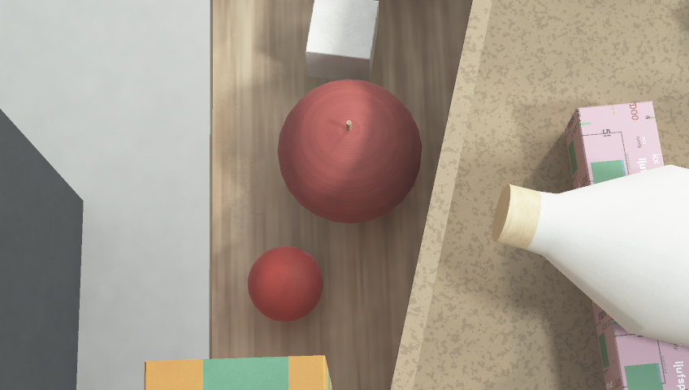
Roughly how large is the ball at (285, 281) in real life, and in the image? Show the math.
Physical size: about 4.1 cm
Edge pixels: (285, 246), (285, 321)
Size in pixels = 321 - 246 = 75 px
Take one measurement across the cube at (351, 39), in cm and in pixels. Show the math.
Physical size: about 4.0 cm
Edge pixels: (308, 37), (375, 41)
Size in pixels = sqrt((375 - 308)^2 + (41 - 37)^2) = 67 px
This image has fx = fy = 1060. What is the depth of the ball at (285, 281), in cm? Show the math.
Distance from the camera = focal length * physical size / size in pixels = 1060 * 4.1 / 75 = 57.9 cm
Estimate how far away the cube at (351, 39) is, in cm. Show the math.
Distance from the camera = focal length * physical size / size in pixels = 1060 * 4.0 / 67 = 63.3 cm
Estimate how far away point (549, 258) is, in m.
0.534
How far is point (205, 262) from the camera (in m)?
1.569
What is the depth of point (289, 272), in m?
0.584
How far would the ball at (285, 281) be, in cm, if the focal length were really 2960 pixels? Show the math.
Distance from the camera = focal length * physical size / size in pixels = 2960 * 4.1 / 75 = 161.8 cm
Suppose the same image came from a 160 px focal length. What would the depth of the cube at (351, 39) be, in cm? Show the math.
Distance from the camera = focal length * physical size / size in pixels = 160 * 4.0 / 67 = 9.6 cm
